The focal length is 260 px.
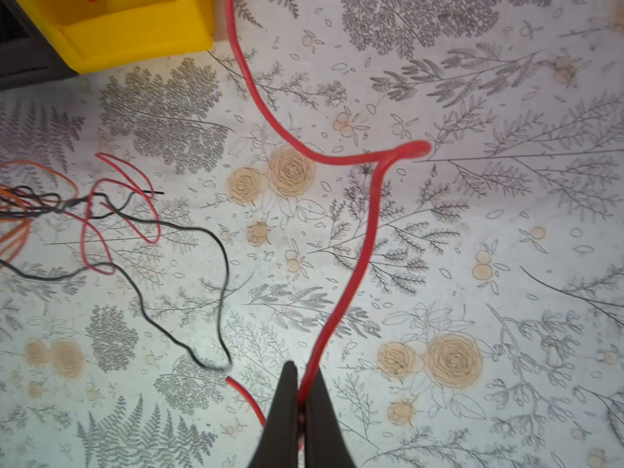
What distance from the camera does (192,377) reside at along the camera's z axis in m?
0.24

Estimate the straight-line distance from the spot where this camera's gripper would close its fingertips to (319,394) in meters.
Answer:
0.02

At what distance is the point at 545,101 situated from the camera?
17.9 centimetres

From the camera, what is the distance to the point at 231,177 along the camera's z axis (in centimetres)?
21.7

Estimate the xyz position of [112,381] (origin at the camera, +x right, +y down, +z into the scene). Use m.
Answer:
(-0.195, 0.135, 0.252)

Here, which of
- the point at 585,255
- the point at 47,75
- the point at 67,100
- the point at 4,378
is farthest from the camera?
the point at 4,378

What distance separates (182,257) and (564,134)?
29.9 cm

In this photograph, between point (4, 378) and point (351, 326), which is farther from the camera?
point (4, 378)

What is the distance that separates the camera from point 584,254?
0.18 metres

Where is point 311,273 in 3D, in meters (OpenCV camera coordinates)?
(-0.001, 0.029, 0.213)

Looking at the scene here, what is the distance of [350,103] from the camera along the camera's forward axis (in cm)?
19.8

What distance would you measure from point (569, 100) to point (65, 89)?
410mm

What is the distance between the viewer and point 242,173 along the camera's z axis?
21.5cm

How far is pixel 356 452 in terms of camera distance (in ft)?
0.72

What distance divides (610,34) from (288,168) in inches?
8.78

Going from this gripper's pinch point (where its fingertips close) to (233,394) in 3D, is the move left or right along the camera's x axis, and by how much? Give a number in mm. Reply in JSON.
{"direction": "left", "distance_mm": 65}

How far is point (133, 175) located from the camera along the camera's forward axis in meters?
0.23

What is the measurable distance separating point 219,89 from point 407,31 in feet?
0.49

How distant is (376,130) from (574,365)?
0.20 metres

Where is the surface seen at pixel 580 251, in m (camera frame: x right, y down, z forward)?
(0.179, 0.011, 0.183)

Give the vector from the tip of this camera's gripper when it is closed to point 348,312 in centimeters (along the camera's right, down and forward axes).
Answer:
(3.3, 1.0, 11.5)

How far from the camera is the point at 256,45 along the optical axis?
8.08 inches

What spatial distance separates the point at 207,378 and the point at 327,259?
5.90 inches

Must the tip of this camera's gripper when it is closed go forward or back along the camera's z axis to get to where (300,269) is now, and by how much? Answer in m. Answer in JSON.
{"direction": "forward", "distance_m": 0.119}

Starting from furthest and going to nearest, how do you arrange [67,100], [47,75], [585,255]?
1. [67,100]
2. [47,75]
3. [585,255]

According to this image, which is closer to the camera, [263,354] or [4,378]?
[263,354]
